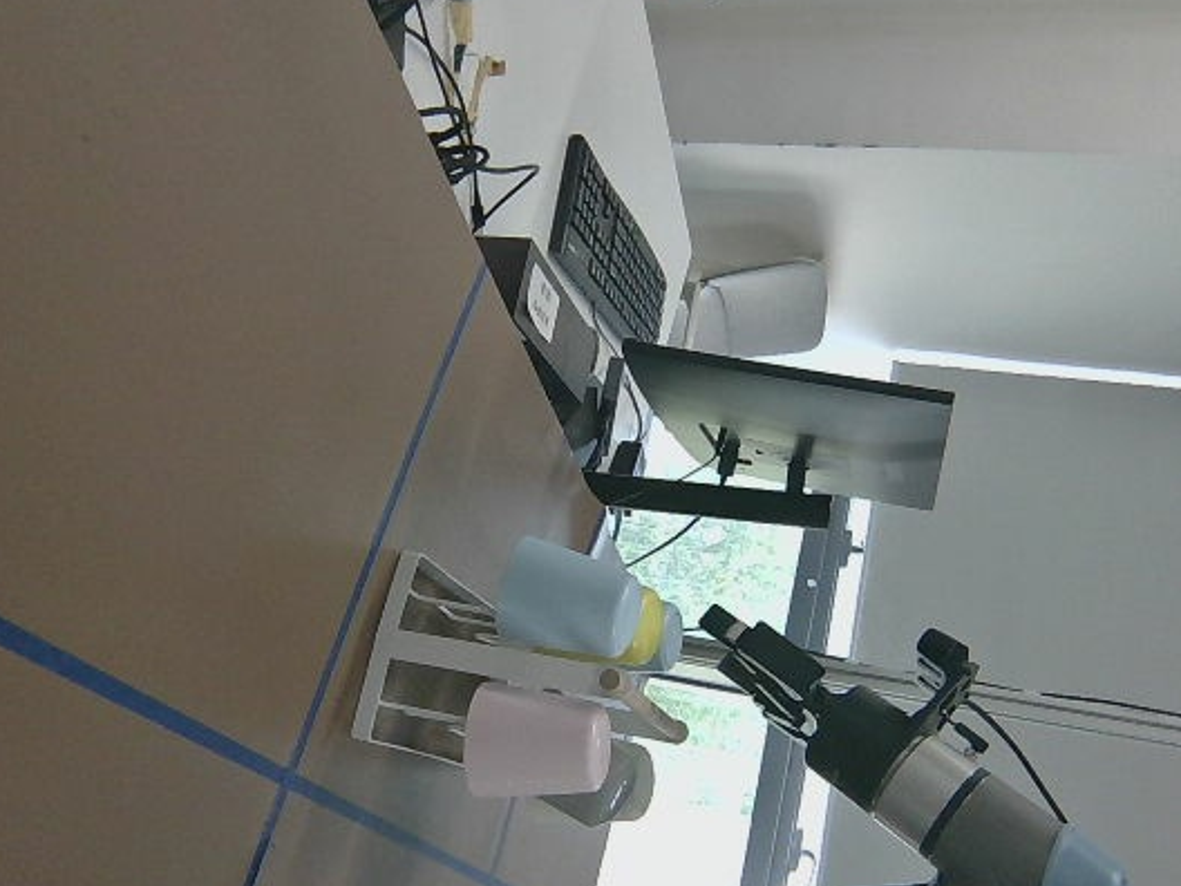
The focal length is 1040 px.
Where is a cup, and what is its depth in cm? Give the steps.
Location: (533, 743)
Edge pixels: (466, 739), (609, 739)
Size in the image = 609 - 466 = 143 px
Actual size ≈ 9.2 cm
Distance from the camera = focal length * actual size / size in the image = 1040 * 9.2 / 143 = 66.9 cm
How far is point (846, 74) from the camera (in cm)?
225.5
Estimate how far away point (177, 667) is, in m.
0.52
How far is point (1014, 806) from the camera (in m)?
0.67
